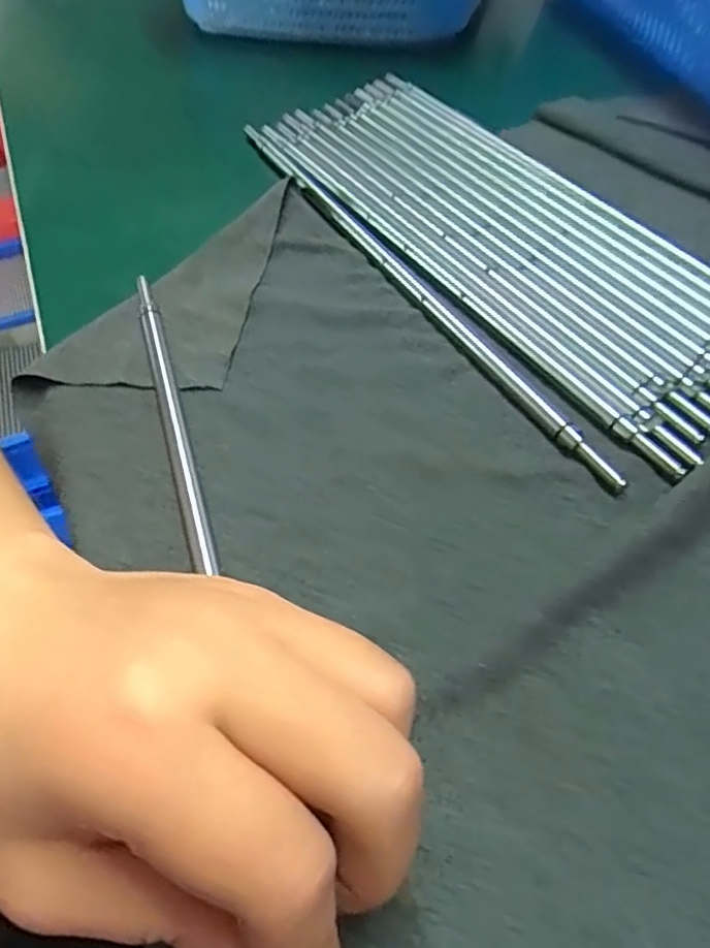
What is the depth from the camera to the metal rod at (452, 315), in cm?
26.9
